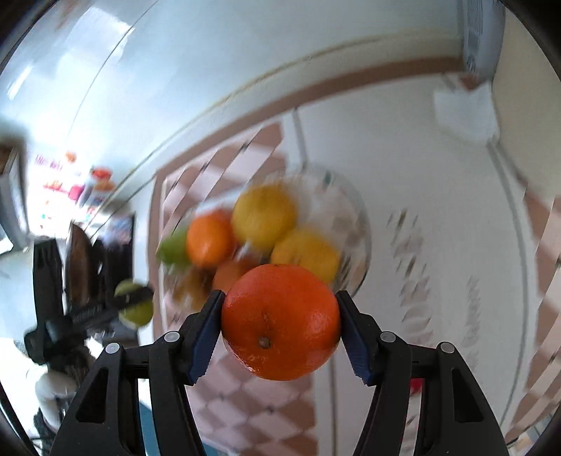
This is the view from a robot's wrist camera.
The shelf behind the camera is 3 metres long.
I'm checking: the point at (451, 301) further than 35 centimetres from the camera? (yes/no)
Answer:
no
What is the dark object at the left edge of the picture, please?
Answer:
It looks like another robotic gripper.
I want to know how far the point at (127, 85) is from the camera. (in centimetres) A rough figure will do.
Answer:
about 19 centimetres
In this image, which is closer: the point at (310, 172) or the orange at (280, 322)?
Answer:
the orange at (280, 322)
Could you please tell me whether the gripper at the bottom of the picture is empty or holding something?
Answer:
It is holding something.
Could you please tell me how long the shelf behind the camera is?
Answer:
3 metres
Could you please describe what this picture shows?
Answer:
A black gripper holds a round orange fruit-like item above a checkered surface, with more colourful fruit-like items grouped behind it and another dark gripper at the left.
